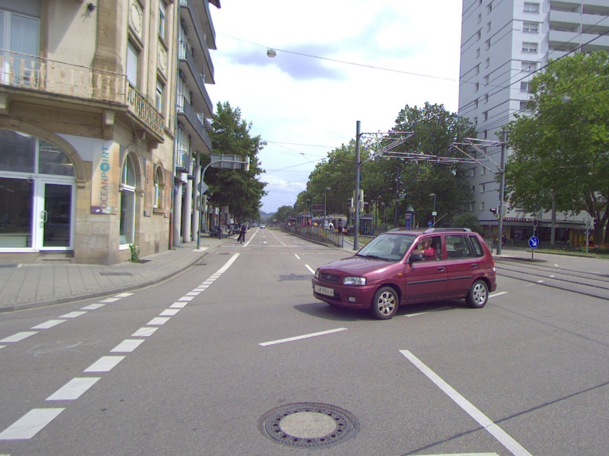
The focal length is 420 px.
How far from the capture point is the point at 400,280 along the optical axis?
744 centimetres

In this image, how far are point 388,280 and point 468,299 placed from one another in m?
2.72

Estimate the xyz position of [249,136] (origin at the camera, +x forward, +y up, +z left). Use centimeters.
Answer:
(4505, 934, 582)

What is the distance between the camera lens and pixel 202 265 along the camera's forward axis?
52.2ft

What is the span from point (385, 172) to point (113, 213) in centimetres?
6248

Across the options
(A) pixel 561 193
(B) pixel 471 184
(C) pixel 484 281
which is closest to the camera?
(C) pixel 484 281

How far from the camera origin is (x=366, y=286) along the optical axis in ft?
23.7

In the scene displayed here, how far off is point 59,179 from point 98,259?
2577 mm

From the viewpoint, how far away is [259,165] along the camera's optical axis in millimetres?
45002

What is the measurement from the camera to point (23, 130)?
40.8 ft

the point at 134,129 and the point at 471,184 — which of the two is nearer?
the point at 134,129

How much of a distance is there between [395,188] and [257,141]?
32.3m

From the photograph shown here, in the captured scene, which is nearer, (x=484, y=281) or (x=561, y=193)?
(x=484, y=281)

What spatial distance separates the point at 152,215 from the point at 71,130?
6.35 m

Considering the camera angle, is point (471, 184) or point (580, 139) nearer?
point (580, 139)

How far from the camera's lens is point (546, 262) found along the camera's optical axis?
756 inches

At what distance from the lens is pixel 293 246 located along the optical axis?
2678 centimetres

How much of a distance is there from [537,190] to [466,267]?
51.1 meters

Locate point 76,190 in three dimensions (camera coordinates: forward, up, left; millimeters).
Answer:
(12940, 1096, 6869)

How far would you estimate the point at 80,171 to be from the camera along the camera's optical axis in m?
13.0

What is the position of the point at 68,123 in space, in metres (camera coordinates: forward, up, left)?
(12.76, 2.99, 7.02)

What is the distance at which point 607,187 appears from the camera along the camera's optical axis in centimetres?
4782

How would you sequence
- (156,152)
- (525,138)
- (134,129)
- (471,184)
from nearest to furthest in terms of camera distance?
1. (134,129)
2. (156,152)
3. (525,138)
4. (471,184)
